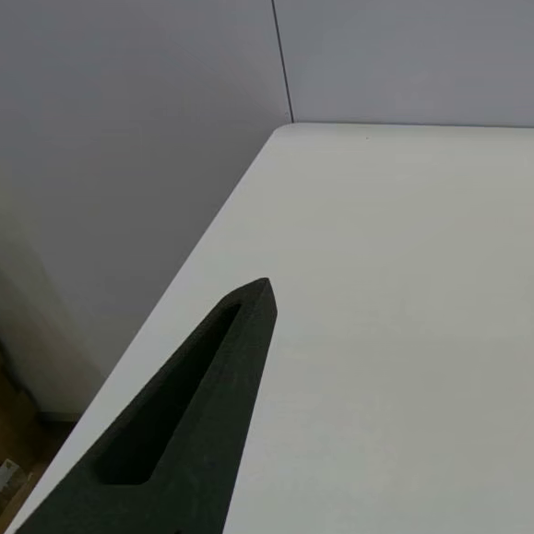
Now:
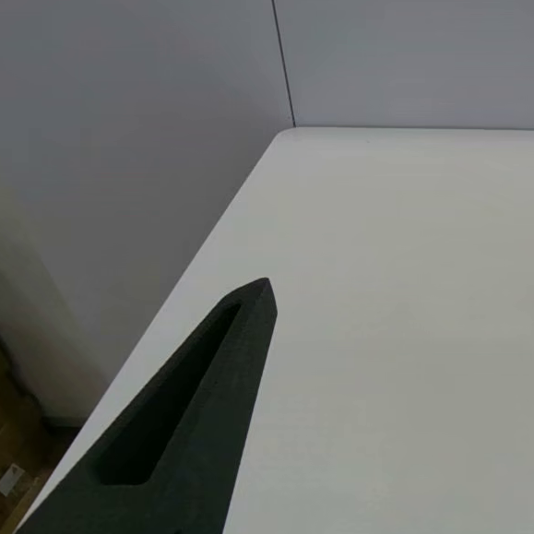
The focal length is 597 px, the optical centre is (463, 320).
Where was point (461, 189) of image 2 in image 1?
[461, 187]
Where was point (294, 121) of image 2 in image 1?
[292, 117]
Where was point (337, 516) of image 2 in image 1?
[334, 516]
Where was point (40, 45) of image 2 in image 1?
[36, 38]
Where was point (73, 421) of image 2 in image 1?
[68, 417]
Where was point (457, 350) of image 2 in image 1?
[456, 350]
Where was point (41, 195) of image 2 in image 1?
[37, 190]
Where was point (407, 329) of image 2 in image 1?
[405, 328]
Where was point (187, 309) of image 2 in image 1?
[184, 306]
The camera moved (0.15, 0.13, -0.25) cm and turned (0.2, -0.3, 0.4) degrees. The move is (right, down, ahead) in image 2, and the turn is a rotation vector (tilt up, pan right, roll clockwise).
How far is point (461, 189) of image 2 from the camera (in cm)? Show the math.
In image 1: (461, 187)
Lens distortion: small
Without the rotation = (461, 187) rotated by (-0.2, 0.3, -0.4) degrees = (463, 189)
Disparity in x = 463 - 461 = 2 px, too small to triangulate
Estimated depth: about 59.6 cm
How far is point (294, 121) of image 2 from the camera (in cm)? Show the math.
In image 1: (292, 117)
Lens distortion: small
Without the rotation = (292, 117) rotated by (-0.2, 0.3, -0.4) degrees = (294, 121)
Disparity in x = 294 - 294 = 0 px, too small to triangulate
Estimated depth: about 71.4 cm
